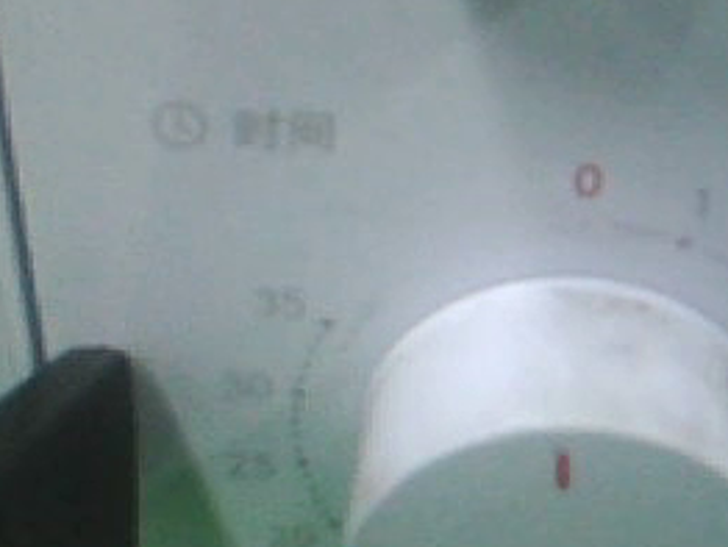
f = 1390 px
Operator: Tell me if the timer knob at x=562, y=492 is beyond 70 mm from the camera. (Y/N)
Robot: Y
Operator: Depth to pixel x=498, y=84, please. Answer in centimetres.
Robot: About 10.3 cm.
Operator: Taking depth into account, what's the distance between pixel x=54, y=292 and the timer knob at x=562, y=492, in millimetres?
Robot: Somewhere around 44 mm.
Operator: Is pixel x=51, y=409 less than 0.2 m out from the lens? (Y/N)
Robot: Y
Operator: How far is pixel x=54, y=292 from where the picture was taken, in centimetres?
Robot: Pixel x=54, y=292 sits about 11.9 cm away.
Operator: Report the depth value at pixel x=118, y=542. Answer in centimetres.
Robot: Roughly 11.9 cm from the viewpoint.
